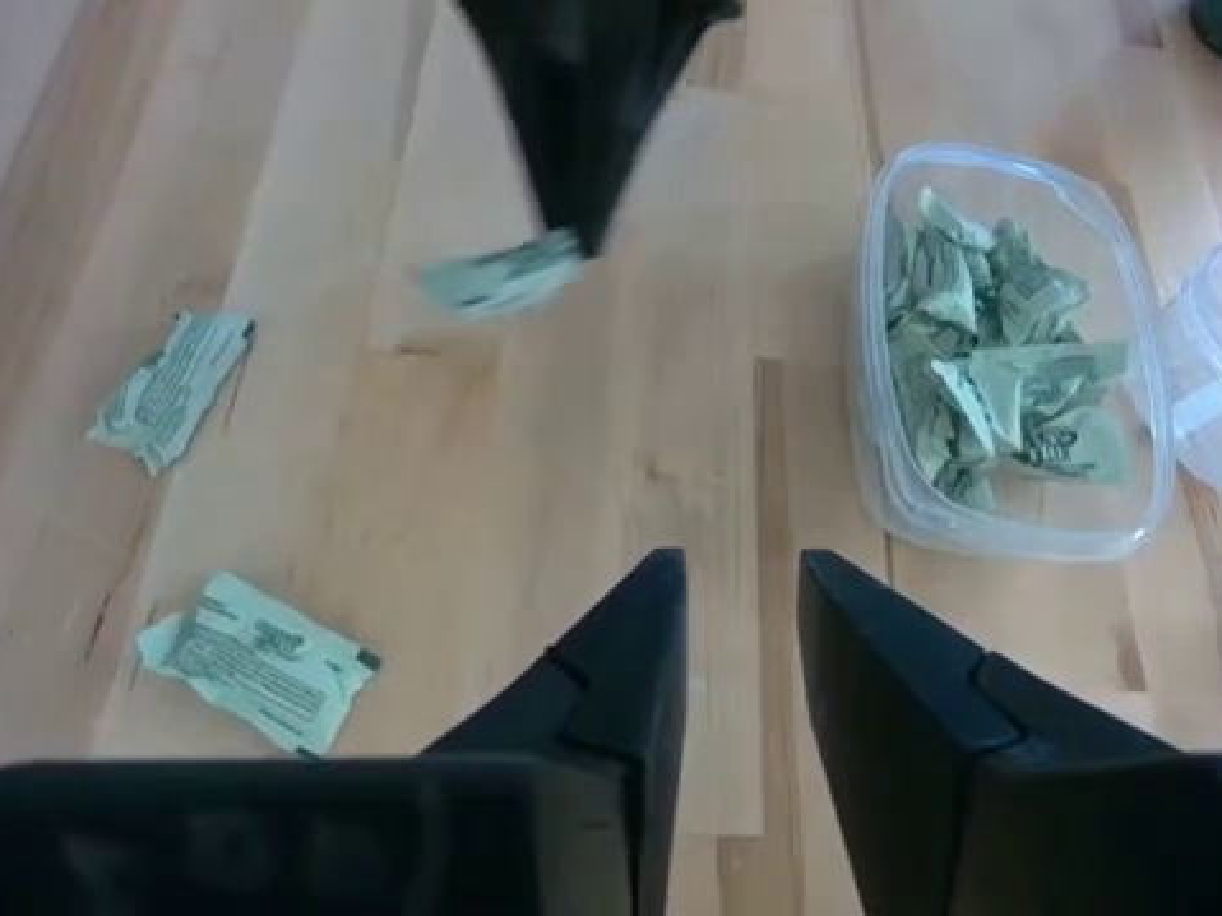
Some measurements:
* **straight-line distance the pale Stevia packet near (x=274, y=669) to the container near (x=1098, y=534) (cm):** 23.2
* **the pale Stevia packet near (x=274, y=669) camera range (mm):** 220
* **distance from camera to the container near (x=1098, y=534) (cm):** 24.0
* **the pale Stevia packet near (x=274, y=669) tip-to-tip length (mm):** 51
